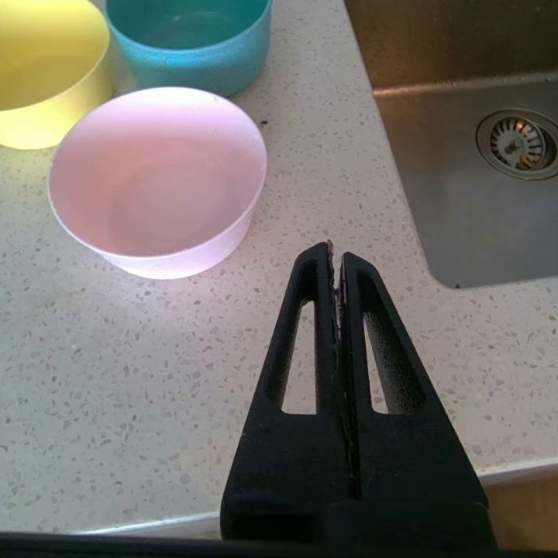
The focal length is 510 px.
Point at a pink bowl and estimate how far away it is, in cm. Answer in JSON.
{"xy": [157, 173], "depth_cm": 31.3}
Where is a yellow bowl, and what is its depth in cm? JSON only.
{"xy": [16, 64], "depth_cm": 36.4}
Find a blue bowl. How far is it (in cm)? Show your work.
Pixel: (164, 33)
Edges: (120, 48), (267, 48)
Size in the image = 267 − 120 = 147 px
Physical size ≈ 9.6 cm
Distance = focal length × physical size / size in the image = 510 × 9.6 / 147 = 33.3 cm
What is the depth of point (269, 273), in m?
0.293
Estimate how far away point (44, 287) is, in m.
0.295
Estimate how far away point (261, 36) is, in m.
0.331
